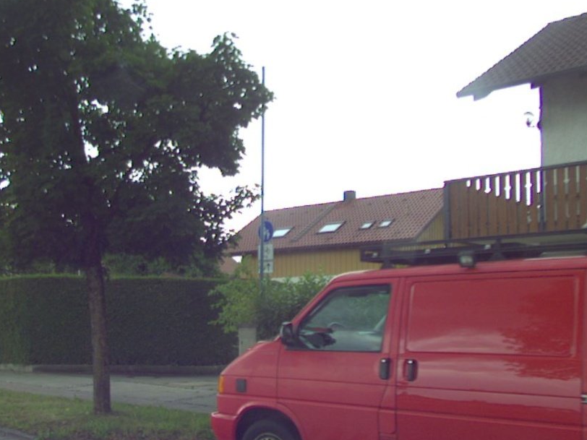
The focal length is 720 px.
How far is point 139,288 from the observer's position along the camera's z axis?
16.3 metres

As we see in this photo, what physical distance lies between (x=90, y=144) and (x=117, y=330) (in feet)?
27.7

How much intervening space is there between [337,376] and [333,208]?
36223 mm

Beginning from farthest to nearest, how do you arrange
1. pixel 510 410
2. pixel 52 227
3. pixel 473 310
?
1. pixel 52 227
2. pixel 473 310
3. pixel 510 410

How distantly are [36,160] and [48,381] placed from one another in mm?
7313

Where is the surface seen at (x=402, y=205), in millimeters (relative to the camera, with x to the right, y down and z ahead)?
(5445, -654, 38784)

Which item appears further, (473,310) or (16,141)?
(16,141)

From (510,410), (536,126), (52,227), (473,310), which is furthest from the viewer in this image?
(536,126)

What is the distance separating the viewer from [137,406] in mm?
9943

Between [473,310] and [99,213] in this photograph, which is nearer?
[473,310]

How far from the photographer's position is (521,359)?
487 centimetres

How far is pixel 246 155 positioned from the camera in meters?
9.00

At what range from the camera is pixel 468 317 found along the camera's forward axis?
5185mm

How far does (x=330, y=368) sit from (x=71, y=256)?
15.1 ft

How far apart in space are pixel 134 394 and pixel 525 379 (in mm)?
8791

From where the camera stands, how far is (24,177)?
10273 mm

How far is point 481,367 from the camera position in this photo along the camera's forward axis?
502cm

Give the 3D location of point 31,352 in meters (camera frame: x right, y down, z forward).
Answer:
(-6.06, 2.97, 15.86)

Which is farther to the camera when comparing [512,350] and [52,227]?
[52,227]

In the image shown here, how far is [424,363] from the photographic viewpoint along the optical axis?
5.27 m

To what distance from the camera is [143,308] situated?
16311 millimetres

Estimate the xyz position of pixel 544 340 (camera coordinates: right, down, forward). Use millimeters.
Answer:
(1574, 758, 4856)

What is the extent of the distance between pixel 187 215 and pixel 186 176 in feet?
2.74
